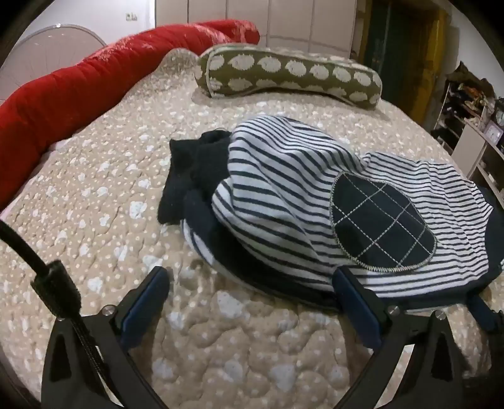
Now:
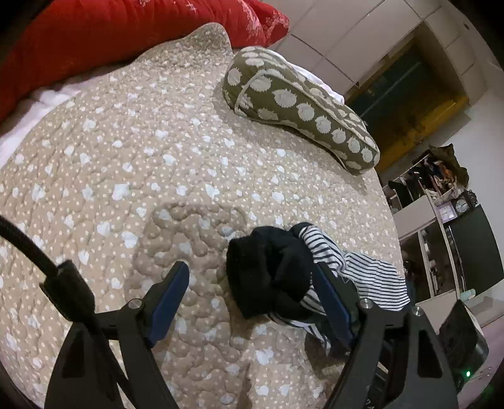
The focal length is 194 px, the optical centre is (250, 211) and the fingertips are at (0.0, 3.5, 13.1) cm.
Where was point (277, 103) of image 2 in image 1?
[238, 68]
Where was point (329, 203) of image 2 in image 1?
[335, 127]
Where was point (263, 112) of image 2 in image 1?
[233, 83]
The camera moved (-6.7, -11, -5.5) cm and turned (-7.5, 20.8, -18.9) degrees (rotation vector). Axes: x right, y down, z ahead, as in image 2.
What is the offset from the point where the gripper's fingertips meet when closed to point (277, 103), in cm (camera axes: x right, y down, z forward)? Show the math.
Match in image 1: (238, 68)
Lens distortion: too large to triangulate
Estimated depth ~ 28.0 cm
Right of the camera ~ 4.5 cm
Down from the camera ~ -17.8 cm
From the fingertips = (right, down, depth) - fingertips = (4.5, -17.8, 28.0) - (0.0, 3.5, 13.1) = (4.5, -21.3, 14.9) cm
Would closing now pinch that exact spot? no
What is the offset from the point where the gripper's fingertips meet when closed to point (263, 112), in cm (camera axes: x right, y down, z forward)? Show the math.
Match in image 1: (233, 83)
Lens distortion: too large to triangulate
Estimated depth ~ 30.3 cm
Right of the camera ~ 2.2 cm
Down from the camera ~ -17.1 cm
From the fingertips = (right, down, depth) - fingertips = (2.2, -17.1, 30.3) - (0.0, 3.5, 13.1) = (2.2, -20.6, 17.2) cm
Would closing now pinch that exact spot? no
